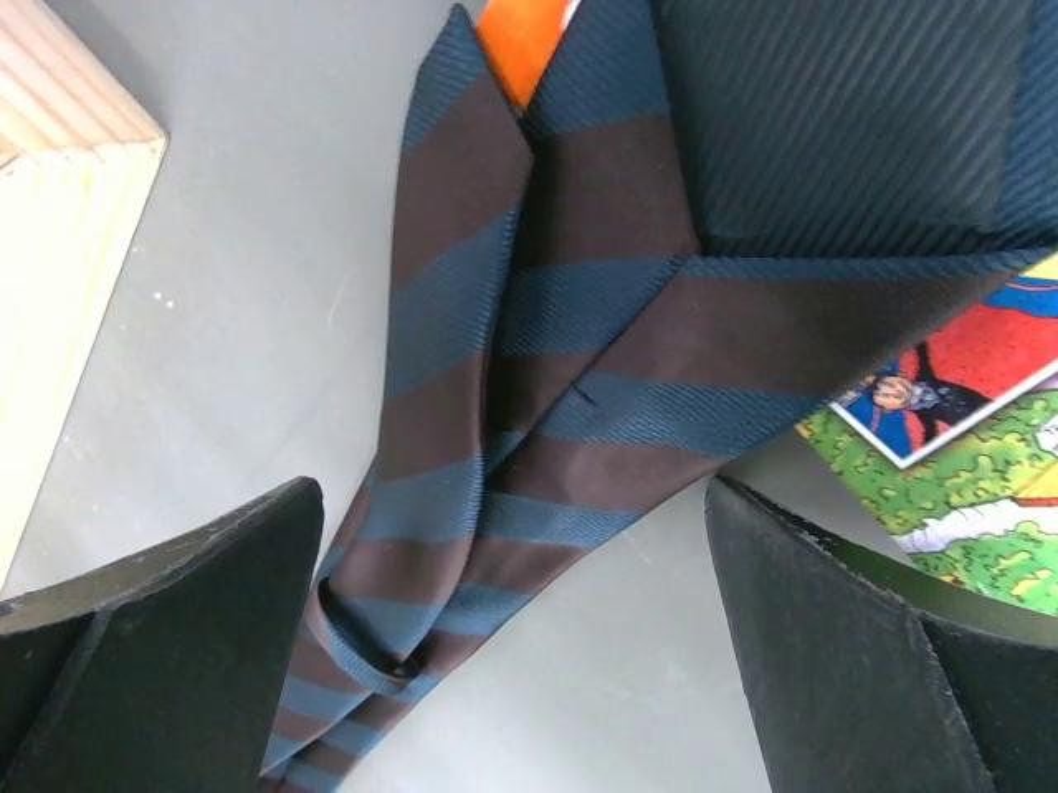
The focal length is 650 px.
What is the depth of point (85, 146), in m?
0.155
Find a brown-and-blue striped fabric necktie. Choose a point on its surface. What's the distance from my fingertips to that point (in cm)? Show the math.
Where the fingertips would meet: at (512, 489), depth ≈ 14.9 cm
Brown-and-blue striped fabric necktie: at (640, 281), depth ≈ 11.5 cm
Forward = object depth - fingertip depth = 11.5 - 14.9 = -3.4 cm
Right of the fingertips ≈ 2.4 cm
Down from the fingertips ≈ -4.2 cm
Straight-line distance = √(forward² + right² + down²) = √((-3.4)² + 2.4² + (-4.2)²) = 5.9 cm
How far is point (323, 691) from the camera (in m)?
0.236
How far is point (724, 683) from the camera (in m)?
0.175
